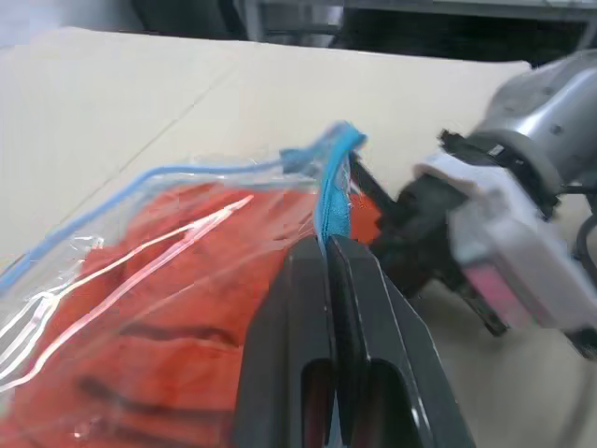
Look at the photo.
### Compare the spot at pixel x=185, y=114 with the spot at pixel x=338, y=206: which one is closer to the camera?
The spot at pixel x=338, y=206.

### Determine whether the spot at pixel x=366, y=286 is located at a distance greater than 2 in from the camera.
Yes.

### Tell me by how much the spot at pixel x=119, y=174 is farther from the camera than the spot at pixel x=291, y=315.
About 12.9 in.

